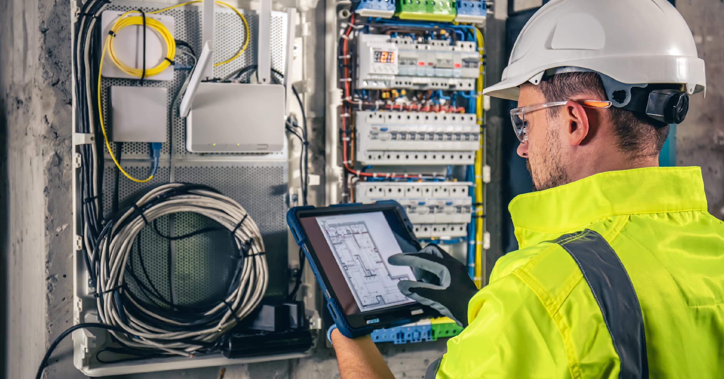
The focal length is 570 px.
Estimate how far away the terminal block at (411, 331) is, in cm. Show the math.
Endpoints: (371, 338), (460, 326)
True size ≈ 38.3 cm
Size in pixels = √((460 − 371)² + (338 − 326)²) = 90 px
Depth = focal length × true size ÷ size in pixels = 570 × 38.3 ÷ 90 = 242.6 cm
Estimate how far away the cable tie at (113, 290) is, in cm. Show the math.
Endpoints: (92, 292), (123, 290)
True size ≈ 11.1 cm
Size in pixels = √((123 − 92)² + (292 − 290)²) = 31 px
Depth = focal length × true size ÷ size in pixels = 570 × 11.1 ÷ 31 = 204.1 cm
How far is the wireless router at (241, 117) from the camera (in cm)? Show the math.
Endpoints: (186, 118), (284, 118)
True size ≈ 37.4 cm
Size in pixels = 284 − 186 = 98 px
Depth = focal length × true size ÷ size in pixels = 570 × 37.4 ÷ 98 = 217.5 cm
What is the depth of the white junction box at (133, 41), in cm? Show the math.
Endpoints: (103, 45), (175, 45)
True size ≈ 26.1 cm
Size in pixels = 175 − 103 = 72 px
Depth = focal length × true size ÷ size in pixels = 570 × 26.1 ÷ 72 = 206.6 cm
